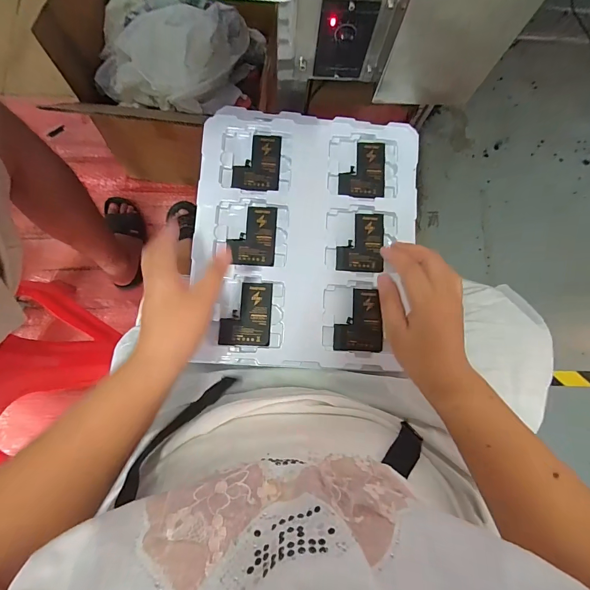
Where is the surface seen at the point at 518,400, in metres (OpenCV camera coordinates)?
(0.279, 0.131, 0.432)

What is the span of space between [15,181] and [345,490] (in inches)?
26.90

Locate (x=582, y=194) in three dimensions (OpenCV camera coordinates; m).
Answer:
(0.909, -0.317, 1.098)

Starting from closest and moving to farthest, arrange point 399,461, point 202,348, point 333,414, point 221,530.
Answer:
point 221,530, point 399,461, point 333,414, point 202,348

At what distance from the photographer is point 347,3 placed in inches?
13.58

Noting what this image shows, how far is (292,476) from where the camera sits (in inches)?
8.10

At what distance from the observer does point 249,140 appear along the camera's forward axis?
45.6 centimetres

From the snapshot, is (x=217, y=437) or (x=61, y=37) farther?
(x=61, y=37)

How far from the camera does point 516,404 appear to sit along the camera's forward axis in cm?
42.8

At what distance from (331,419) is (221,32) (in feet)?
2.477

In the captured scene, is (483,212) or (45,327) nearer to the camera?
(45,327)

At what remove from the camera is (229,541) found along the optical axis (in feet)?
0.542

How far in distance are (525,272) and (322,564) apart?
1.150 meters

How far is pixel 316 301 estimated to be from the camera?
16.79 inches

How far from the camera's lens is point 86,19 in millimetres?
678

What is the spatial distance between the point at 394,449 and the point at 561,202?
3.848ft

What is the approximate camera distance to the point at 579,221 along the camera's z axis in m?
1.094

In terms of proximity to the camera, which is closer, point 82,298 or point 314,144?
point 314,144

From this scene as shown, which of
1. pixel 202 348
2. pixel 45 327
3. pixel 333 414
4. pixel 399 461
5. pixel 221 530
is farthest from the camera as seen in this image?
pixel 45 327

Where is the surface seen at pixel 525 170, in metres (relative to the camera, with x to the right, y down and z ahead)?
(0.730, -0.393, 1.098)

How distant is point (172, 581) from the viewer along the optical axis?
142 millimetres

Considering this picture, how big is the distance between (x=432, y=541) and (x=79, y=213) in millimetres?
804

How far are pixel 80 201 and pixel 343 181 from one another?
0.567 m
